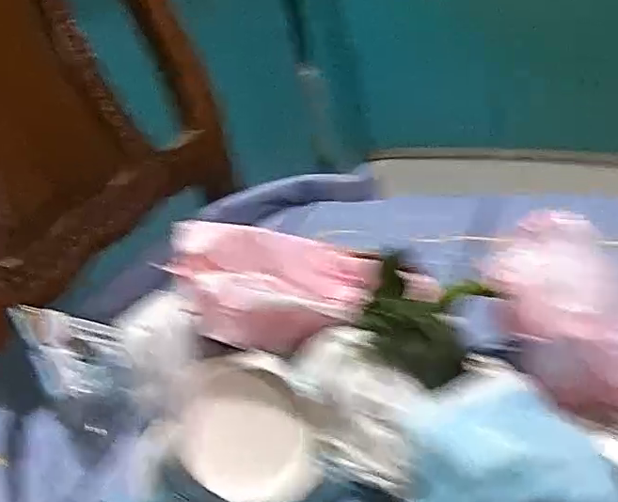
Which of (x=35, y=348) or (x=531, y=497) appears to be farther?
(x=35, y=348)

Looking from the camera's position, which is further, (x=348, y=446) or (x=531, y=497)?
(x=348, y=446)

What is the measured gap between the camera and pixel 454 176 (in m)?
1.648

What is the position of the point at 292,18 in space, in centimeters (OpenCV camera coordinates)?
(-5.0, -58.4, 136.3)

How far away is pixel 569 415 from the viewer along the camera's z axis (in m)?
0.203

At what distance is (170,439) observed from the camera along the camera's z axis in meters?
0.192

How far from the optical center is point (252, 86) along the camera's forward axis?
1.229m

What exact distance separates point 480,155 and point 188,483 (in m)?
1.688

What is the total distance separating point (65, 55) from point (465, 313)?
34.0 cm

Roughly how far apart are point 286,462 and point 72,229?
0.254 meters

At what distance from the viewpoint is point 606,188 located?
4.670 ft

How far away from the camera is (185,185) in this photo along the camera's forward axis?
19.22 inches

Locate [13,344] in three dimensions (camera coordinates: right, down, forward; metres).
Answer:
(-0.185, 0.050, 0.324)

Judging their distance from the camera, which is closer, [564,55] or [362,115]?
[564,55]

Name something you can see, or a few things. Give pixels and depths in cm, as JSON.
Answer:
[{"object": "white paper cup", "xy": [246, 444], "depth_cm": 20.0}]

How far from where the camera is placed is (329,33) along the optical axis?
1.524 m

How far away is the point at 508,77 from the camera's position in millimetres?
1573

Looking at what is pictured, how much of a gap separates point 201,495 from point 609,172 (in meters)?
1.630
